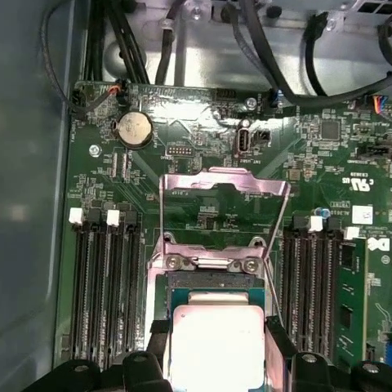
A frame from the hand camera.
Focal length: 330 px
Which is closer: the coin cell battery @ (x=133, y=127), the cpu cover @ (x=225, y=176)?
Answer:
cpu cover
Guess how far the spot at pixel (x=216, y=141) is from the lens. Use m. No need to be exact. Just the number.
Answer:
0.20
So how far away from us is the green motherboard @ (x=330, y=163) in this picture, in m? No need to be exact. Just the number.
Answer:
0.20
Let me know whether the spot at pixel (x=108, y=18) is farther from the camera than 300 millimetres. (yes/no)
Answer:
no
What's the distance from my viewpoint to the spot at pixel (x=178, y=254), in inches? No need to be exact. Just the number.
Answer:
8
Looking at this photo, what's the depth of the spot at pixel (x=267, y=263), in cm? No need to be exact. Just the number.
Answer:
19
